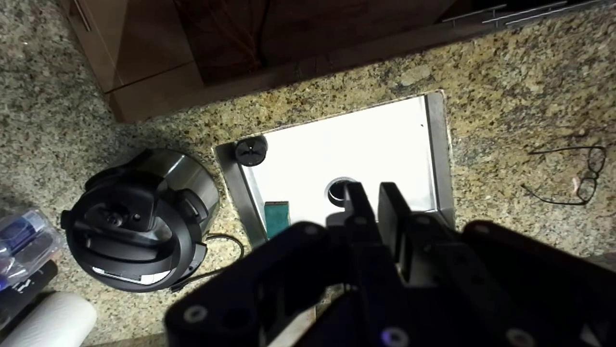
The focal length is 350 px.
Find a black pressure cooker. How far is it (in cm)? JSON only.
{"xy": [135, 223], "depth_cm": 59.3}
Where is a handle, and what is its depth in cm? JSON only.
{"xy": [86, 24], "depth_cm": 78.5}
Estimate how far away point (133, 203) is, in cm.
59.2
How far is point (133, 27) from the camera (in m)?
1.007
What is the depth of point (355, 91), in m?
0.734
